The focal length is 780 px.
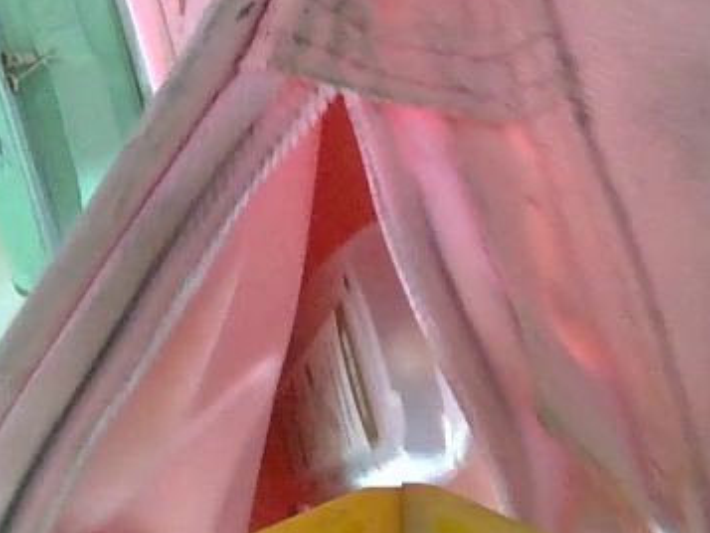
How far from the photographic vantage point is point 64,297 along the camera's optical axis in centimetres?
8.5

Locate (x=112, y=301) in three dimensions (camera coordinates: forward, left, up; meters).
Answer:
(0.085, 0.026, -0.004)

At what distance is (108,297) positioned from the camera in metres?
0.085

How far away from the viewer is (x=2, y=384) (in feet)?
0.287

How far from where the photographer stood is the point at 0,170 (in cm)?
60.7

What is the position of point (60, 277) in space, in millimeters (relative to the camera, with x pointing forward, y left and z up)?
(84, 31, -1)

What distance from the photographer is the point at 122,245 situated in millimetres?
84

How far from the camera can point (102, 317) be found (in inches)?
3.37

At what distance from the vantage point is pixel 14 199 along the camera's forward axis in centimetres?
57.6

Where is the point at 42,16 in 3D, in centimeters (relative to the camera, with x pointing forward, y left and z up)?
(51.1, 20.4, 16.3)

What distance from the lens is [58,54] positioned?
20.16 inches

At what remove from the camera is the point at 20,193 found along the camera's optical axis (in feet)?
1.781
